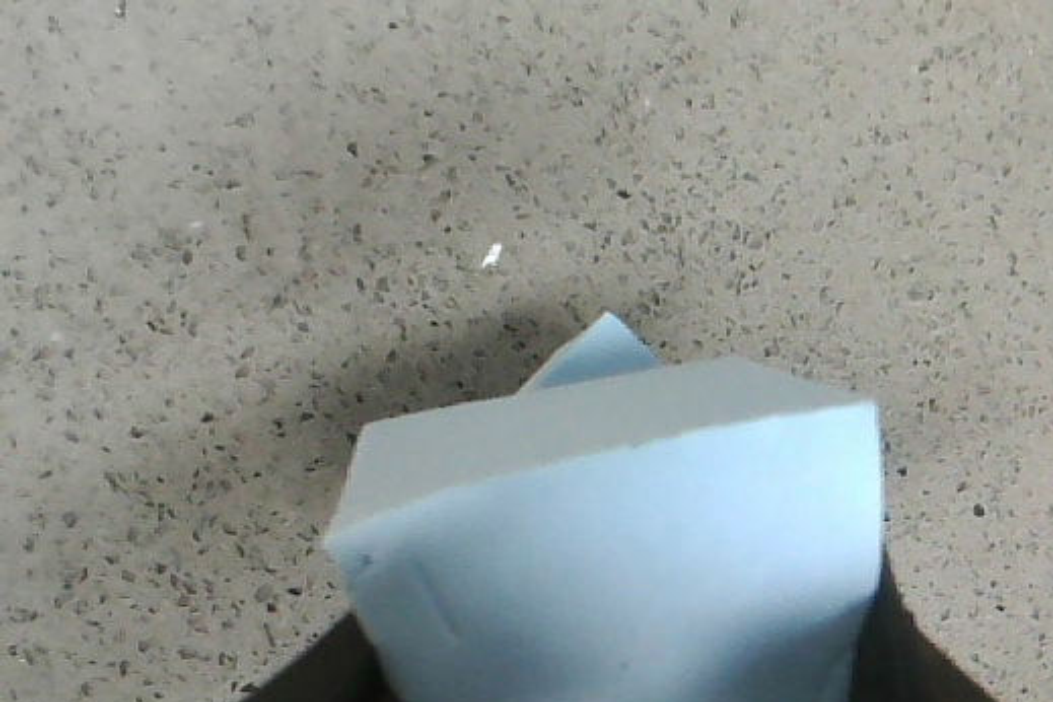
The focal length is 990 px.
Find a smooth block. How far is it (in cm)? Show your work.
Pixel: (615, 577)
Opposite edges: (390, 676), (862, 612)
Apparent span = √((862 - 390)² + (676 - 612)²) = 476 px
Physical span ≈ 5.1 cm
Distance from the camera = focal length · physical span / apparent span = 990 · 5.1 / 476 = 10.6 cm
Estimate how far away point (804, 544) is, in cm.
10.6
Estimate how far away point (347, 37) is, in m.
0.220
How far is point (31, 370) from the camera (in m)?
0.201
